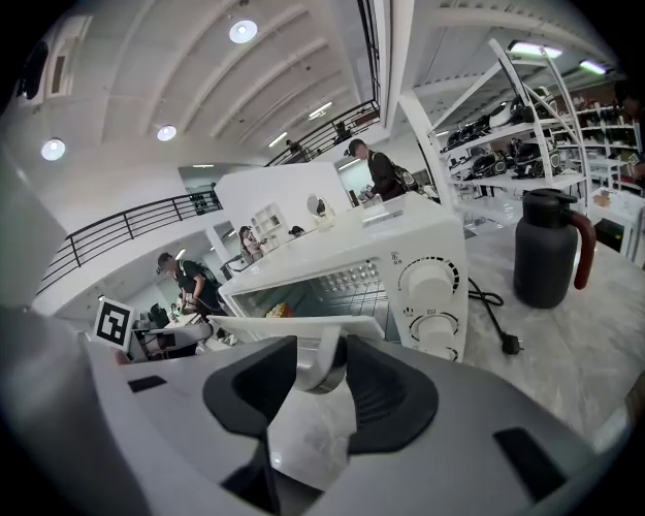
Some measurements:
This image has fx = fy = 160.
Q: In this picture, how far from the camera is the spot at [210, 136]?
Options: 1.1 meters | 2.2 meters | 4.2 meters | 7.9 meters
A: 4.2 meters
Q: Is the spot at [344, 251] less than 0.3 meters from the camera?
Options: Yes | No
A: Yes
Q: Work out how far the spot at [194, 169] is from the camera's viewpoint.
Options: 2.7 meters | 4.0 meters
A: 4.0 meters
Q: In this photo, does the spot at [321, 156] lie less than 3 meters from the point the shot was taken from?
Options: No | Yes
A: No
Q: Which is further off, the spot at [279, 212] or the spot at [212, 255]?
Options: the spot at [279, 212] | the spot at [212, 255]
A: the spot at [212, 255]
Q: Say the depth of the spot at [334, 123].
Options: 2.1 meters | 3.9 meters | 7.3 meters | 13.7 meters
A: 3.9 meters
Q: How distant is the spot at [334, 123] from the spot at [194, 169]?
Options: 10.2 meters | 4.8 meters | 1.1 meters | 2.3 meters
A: 4.8 meters
